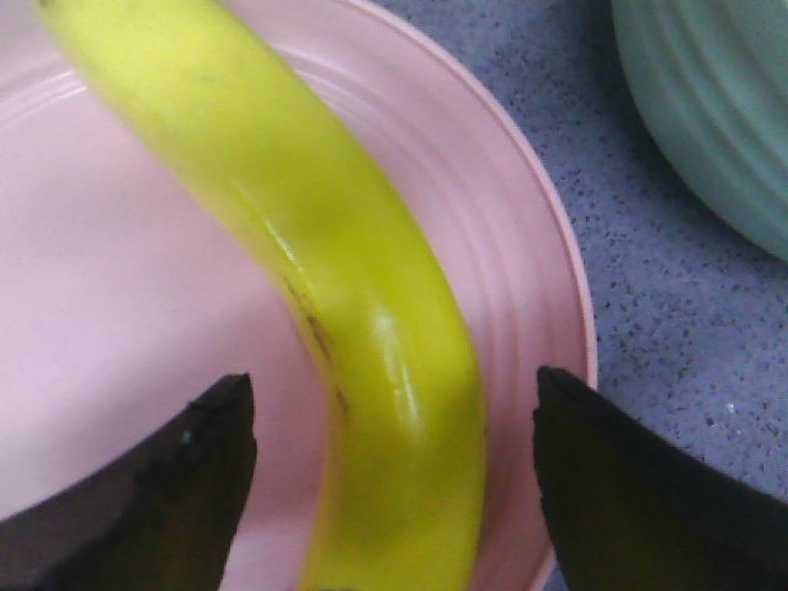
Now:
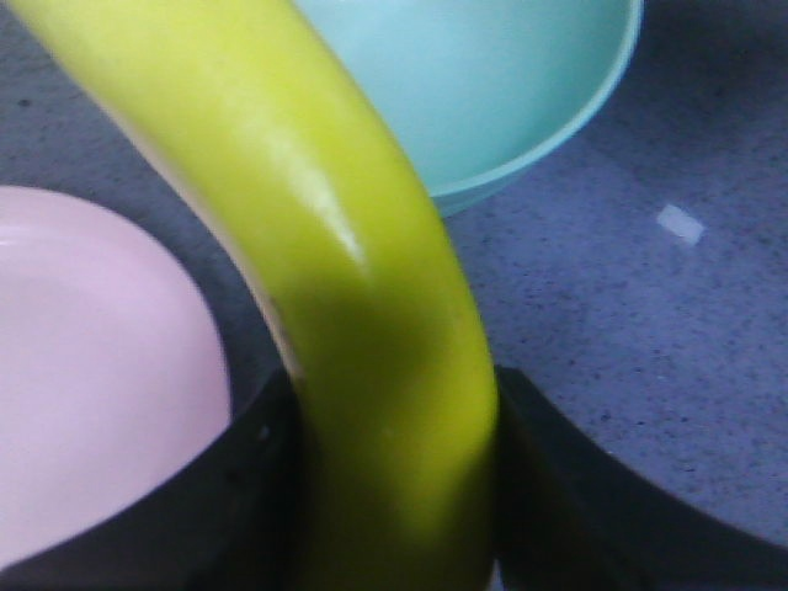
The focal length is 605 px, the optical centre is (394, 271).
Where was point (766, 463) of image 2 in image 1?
out of view
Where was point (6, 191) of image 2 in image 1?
[381, 16]
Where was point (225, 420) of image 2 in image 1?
hidden
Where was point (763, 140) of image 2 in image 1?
out of view
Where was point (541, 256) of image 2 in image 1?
out of view
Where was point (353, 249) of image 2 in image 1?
moved
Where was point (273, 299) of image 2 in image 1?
moved
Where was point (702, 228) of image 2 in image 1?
out of view
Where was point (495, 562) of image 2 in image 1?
on the gripper
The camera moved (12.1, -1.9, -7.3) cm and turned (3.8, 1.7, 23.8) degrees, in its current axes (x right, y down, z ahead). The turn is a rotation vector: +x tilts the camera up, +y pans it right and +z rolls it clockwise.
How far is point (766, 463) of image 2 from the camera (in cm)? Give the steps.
Match in image 1: out of view, so can't triangulate
Estimated depth ≈ 26.8 cm
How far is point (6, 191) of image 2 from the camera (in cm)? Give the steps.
Match in image 1: (381, 16)
Lens distortion: small
Without the rotation = (381, 16) rotated by (-3.8, -1.7, -23.8) degrees = (272, 90)
Parallax in x = 272 - 6 = 266 px
Pixels from centre = 272 - 394 = -122 px
Depth = (focal length × move right - pixels from centre × move ahead) / parallax = (605 × 12.1 - (-122) × (-7.3)) / 266 = (7320.5 - 890.6) / 266 = 6429.9 / 266 = 24.2 cm
